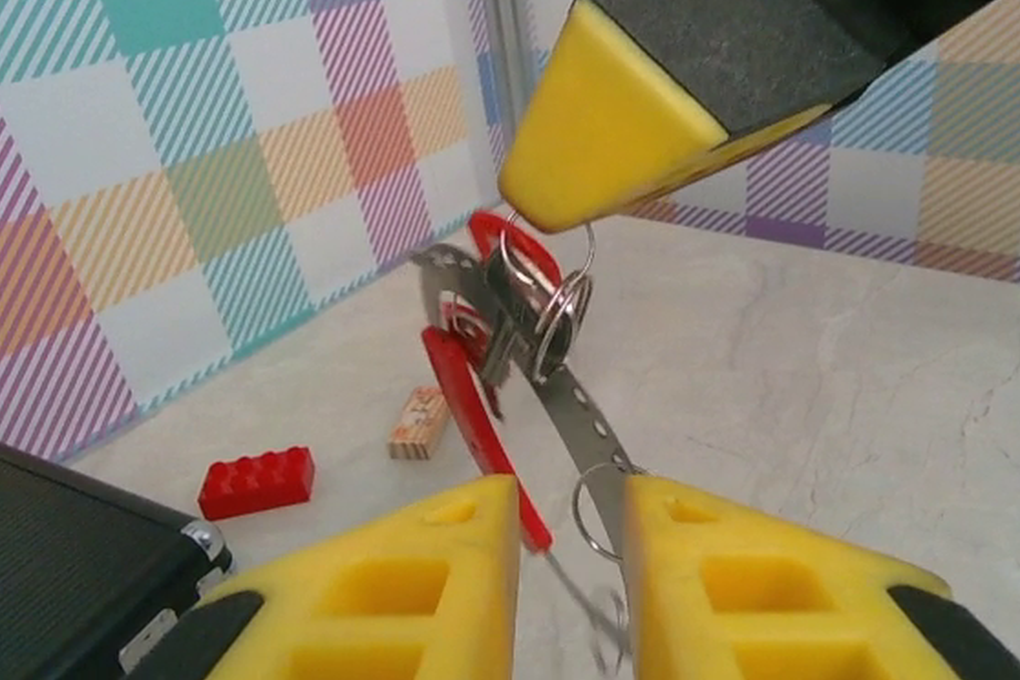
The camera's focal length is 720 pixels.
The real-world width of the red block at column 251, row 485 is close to 3.5 cm.
